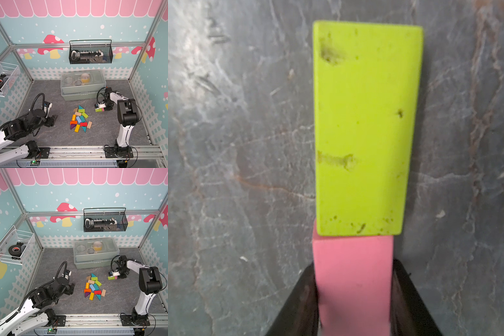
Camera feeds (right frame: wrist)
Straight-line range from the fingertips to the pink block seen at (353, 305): 1 cm.
